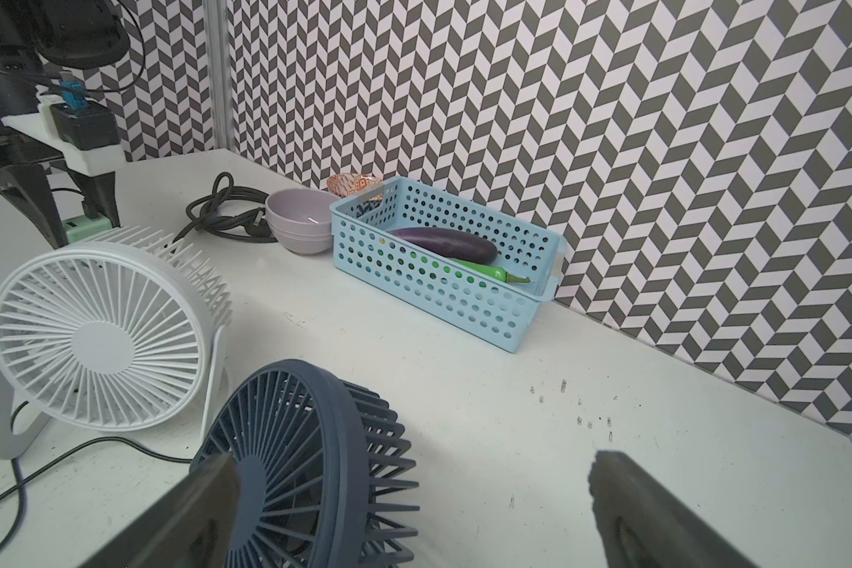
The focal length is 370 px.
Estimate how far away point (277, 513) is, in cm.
16.3
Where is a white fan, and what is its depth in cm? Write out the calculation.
Location: (109, 316)
Edges: (92, 238), (120, 431)
Span in pixels = sqrt((120 - 92)^2 + (431 - 238)^2) = 195 px
True span: about 13.0 cm
Depth = focal length * true span / span in pixels = 370 * 13.0 / 195 = 24.7 cm
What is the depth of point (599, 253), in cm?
51.1
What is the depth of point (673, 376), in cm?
45.1
